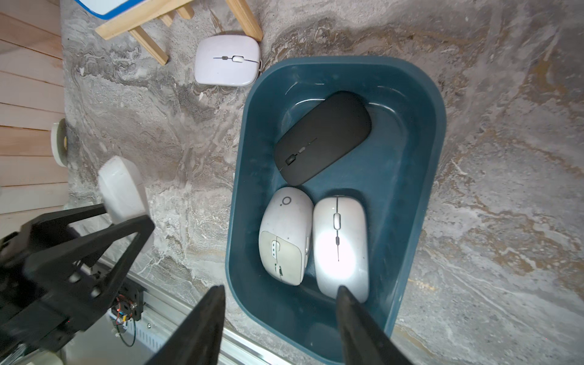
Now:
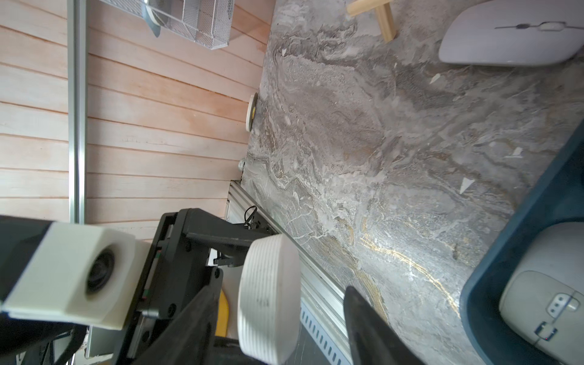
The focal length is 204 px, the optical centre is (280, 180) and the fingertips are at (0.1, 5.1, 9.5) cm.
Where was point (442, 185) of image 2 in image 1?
[224, 183]
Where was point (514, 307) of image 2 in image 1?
[265, 261]
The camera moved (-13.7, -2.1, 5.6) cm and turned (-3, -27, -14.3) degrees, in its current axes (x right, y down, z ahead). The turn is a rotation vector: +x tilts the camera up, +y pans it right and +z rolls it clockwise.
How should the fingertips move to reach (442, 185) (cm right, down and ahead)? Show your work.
Match in image 1: (224, 183)
Lens distortion: small
With the camera's turn undone = (224, 183) rotated by (3, 27, 14.3) degrees = (323, 171)
Shift in x = 323 - 442 = -119 px
Pixels from centre = 323 - 280 = 43 px
Depth = (focal length * move right - pixels from centre * move ahead) / shift = (204 * (-13.7) - 43 * 5.6) / (-119) = (-2794.8 - 240.8) / (-119) = -3035.6 / (-119) = 25.5 cm
Right of the camera = (x - centre x) * depth / focal length = (442 - 280) * 25.5 / 204 = 20.2 cm
Down from the camera = (y - centre y) * depth / focal length = (185 - 180) * 25.5 / 204 = 0.6 cm
From the fingertips = (right, down, depth) - fingertips = (20.2, 0.6, 25.5) - (0.1, 5.1, 9.5) = (20.1, -4.5, 16.0) cm
Would the fingertips close on that exact spot? no
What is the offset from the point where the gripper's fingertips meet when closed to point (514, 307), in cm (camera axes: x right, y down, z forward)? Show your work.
Match in image 1: (265, 261)
Lens distortion: small
With the camera's turn undone = (265, 261) rotated by (3, 27, 14.3) degrees = (344, 259)
Shift in x = 344 - 514 = -170 px
Pixels from centre = 344 - 280 = 64 px
Depth = (focal length * move right - pixels from centre * move ahead) / shift = (204 * (-13.7) - 64 * 5.6) / (-170) = (-2794.8 - 358.4) / (-170) = -3153.2 / (-170) = 18.5 cm
Right of the camera: about 21.2 cm
Down from the camera: about 10.8 cm
From the fingertips = (right, down, depth) - fingertips = (21.2, 10.8, 18.5) - (0.1, 5.1, 9.5) = (21.1, 5.7, 9.0) cm
Would the fingertips close on that exact spot? no
